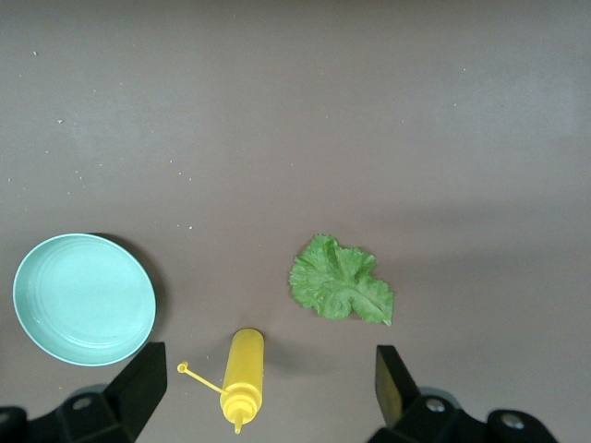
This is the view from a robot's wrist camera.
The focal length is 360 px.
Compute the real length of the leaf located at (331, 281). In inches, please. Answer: Around 6.2 in
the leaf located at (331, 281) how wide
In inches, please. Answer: Around 4.3 in
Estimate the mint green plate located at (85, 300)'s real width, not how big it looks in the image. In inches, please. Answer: Around 7.9 in
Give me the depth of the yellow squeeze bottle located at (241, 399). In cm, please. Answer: Around 39.3 cm
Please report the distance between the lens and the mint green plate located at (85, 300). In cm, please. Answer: Around 52.1 cm
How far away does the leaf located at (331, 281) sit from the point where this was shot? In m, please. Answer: Around 0.514 m
